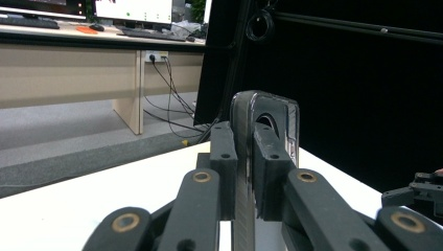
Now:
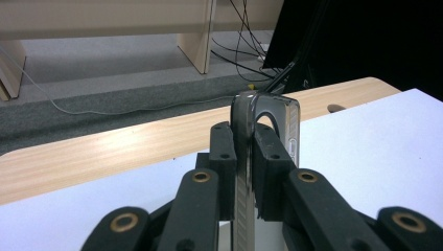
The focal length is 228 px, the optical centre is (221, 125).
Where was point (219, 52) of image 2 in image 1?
[155, 113]
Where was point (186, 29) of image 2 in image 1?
[117, 95]
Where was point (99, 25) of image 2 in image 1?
[22, 96]
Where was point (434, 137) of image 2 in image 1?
hidden
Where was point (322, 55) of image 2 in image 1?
hidden
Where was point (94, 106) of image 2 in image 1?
[9, 179]
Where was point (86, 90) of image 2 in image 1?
[1, 162]
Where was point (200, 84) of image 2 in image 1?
[134, 144]
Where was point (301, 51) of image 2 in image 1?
[222, 109]
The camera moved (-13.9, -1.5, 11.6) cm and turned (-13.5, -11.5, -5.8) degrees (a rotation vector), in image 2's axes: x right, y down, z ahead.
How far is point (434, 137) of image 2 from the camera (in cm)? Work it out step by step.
In image 1: hidden, so can't triangulate
Depth ≈ 39.8 cm
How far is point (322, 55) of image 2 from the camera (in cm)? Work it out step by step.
In image 1: hidden, so can't triangulate
Depth ≈ 134.8 cm
